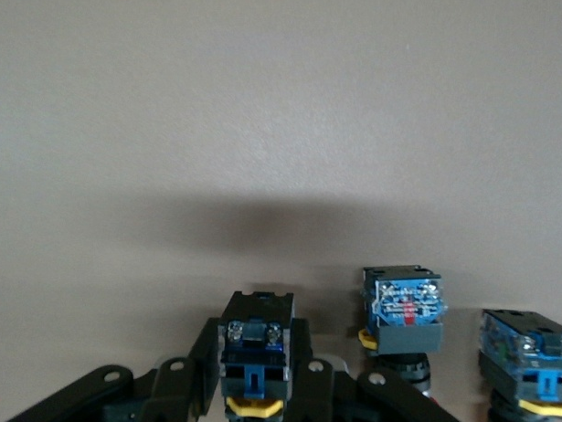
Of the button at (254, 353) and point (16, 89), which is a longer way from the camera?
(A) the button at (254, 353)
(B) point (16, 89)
B
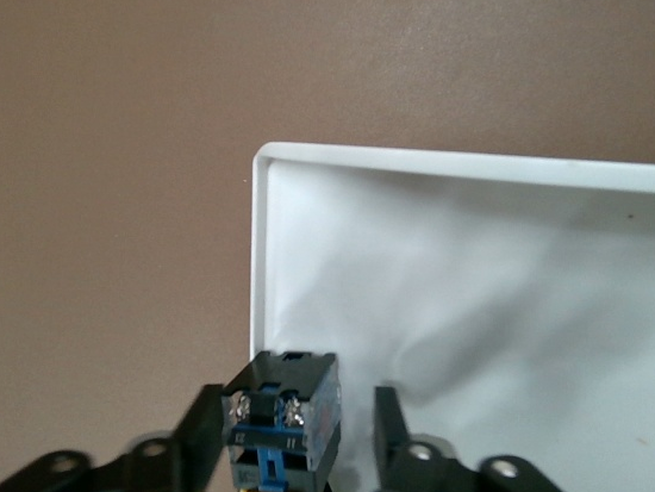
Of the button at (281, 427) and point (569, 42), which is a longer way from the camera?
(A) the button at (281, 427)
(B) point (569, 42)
B
